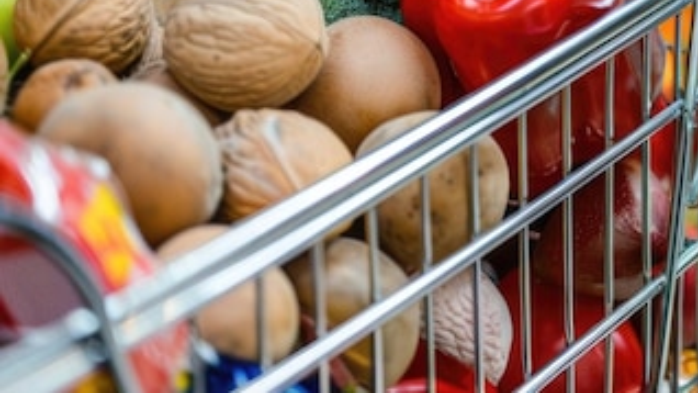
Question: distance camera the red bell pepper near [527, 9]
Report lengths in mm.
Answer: Somewhere near 924mm.

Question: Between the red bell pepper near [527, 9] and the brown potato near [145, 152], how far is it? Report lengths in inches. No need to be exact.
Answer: Approximately 7in.

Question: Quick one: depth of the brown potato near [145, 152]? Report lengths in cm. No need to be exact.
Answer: The brown potato near [145, 152] sits about 81cm away.

